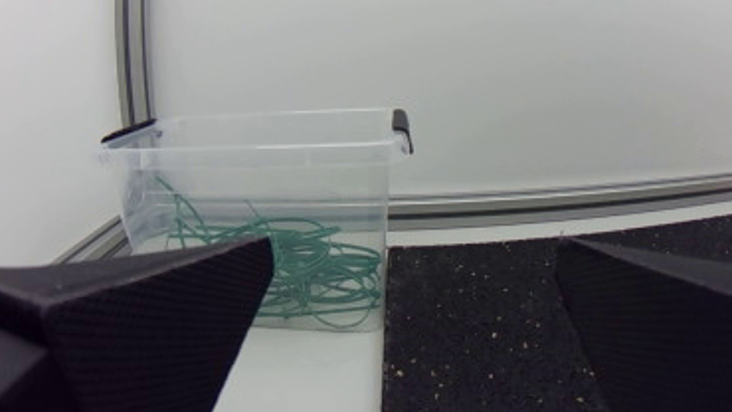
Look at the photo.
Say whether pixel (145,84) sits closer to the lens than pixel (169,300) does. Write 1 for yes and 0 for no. 0
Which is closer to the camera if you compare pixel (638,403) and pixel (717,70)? pixel (638,403)
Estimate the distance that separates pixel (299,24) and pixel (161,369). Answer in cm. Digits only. 58.1
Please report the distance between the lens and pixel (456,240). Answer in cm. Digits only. 57.0
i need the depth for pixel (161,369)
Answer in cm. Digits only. 6.9
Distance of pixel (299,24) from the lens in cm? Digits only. 57.7
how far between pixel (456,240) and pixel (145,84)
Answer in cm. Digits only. 49.3
